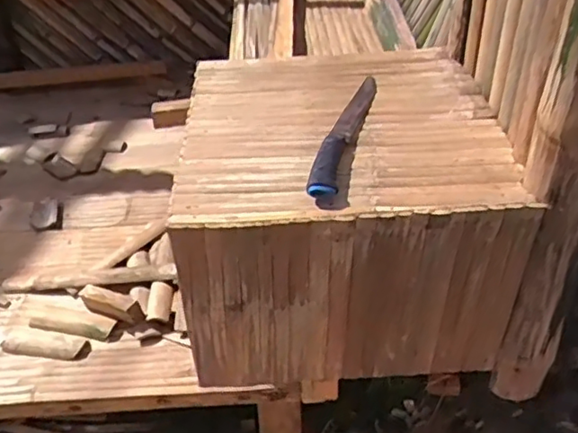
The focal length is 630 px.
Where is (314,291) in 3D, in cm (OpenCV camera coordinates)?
(3.3, 9.7, 81.8)

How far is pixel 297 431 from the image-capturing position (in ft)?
5.267

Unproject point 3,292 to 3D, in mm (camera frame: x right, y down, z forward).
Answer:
(-759, 202, 1682)

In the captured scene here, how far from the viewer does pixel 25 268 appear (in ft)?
5.760

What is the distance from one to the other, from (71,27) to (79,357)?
59.93 inches

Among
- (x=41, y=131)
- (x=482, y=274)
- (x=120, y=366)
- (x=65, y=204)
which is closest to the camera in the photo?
(x=482, y=274)

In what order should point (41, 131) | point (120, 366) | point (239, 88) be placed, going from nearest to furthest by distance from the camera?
1. point (239, 88)
2. point (120, 366)
3. point (41, 131)

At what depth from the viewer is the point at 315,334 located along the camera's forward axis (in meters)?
0.869

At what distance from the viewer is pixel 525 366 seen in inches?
35.74

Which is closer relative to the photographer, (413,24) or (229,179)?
(229,179)

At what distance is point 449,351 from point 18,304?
1186mm

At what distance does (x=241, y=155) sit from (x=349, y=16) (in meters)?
1.134

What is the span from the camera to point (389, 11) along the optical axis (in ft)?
5.232

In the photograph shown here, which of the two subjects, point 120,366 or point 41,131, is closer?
point 120,366

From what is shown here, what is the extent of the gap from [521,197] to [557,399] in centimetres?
120.9

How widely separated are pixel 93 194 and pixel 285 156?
1.339m

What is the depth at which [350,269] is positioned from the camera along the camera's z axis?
798 mm

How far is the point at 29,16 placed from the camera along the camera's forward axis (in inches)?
96.77

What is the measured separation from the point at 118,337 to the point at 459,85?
1.018m

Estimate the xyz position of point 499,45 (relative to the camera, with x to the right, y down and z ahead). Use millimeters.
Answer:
(287, -234, 860)

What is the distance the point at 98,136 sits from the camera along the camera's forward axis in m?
2.249

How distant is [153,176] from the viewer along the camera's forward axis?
2089mm

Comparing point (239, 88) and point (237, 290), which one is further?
point (239, 88)
